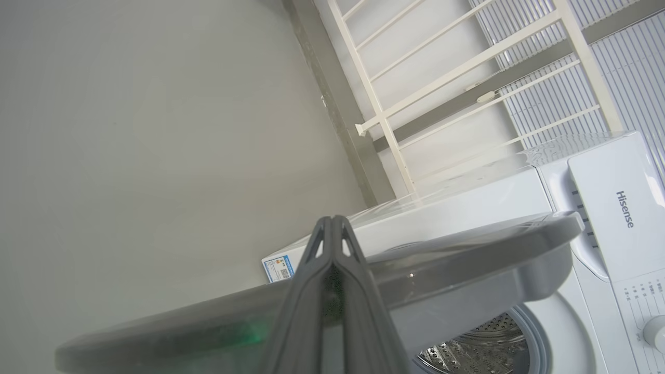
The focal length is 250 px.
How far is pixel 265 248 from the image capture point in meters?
0.736
